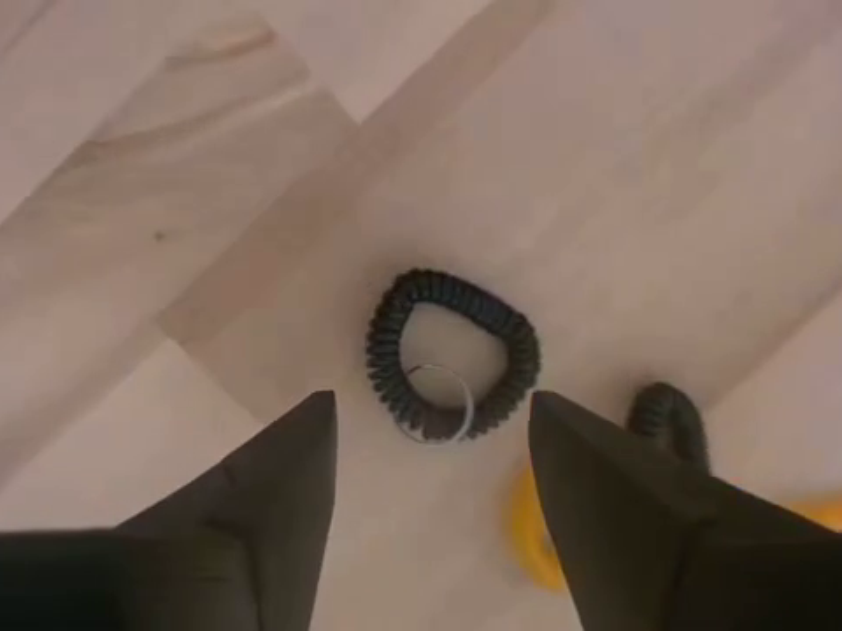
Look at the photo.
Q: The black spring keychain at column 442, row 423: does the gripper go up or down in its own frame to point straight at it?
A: down
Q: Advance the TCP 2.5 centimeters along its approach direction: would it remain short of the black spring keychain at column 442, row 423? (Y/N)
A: Y
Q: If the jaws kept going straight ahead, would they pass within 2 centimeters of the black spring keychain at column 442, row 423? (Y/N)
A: N
